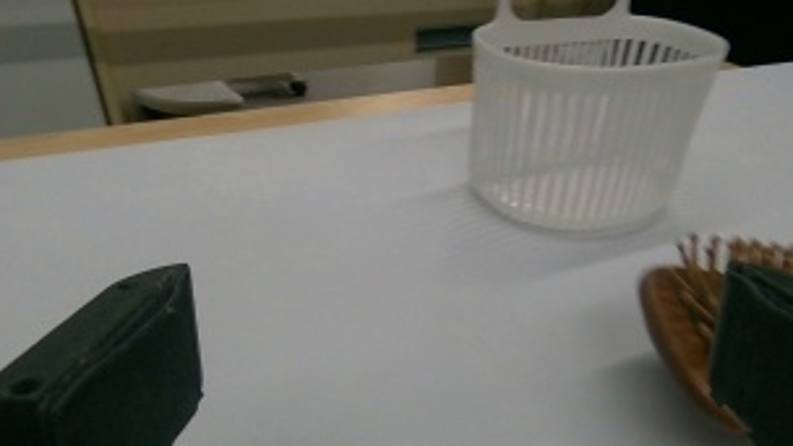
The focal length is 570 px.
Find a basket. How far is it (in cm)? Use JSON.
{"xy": [593, 84], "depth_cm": 26.1}
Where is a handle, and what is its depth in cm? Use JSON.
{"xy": [504, 14], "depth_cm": 31.3}
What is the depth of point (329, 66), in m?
1.490
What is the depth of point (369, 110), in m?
0.508
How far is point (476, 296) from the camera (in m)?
0.270
